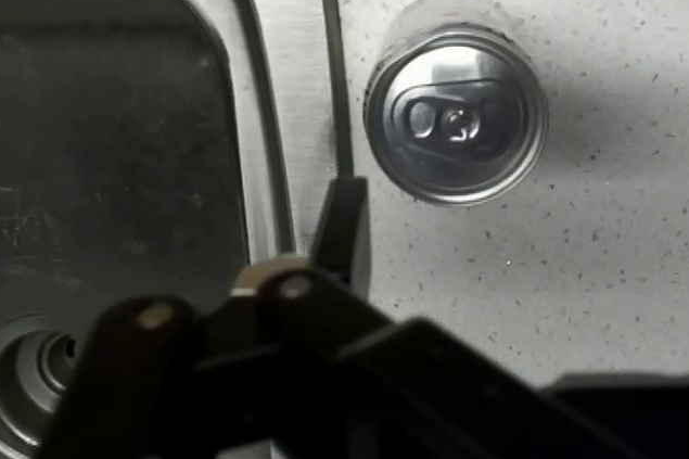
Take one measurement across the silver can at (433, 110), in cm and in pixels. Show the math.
Real span ≈ 5.3 cm
Opposite edges: (371, 146), (527, 58)
Apparent span = √((527 - 371)² + (146 - 58)²) = 179 px
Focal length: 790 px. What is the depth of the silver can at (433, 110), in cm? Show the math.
Distance from the camera = focal length · real span / apparent span = 790 · 5.3 / 179 = 23.4 cm
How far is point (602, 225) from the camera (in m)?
0.354
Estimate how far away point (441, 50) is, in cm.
22.9
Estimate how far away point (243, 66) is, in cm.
34.0
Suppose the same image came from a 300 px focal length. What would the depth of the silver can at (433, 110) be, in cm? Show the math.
Distance from the camera = focal length · real span / apparent span = 300 · 5.3 / 179 = 8.9 cm
